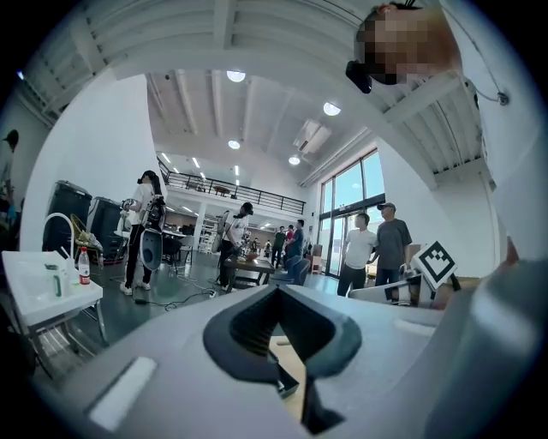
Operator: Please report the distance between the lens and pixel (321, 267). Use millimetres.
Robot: about 4980 millimetres
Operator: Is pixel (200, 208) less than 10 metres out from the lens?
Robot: yes
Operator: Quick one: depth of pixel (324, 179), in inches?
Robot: about 226.2 inches
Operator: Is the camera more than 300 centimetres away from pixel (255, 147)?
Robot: yes
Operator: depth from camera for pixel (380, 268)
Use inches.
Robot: about 55.0 inches
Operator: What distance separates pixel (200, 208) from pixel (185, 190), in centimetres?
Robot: about 117.7 centimetres
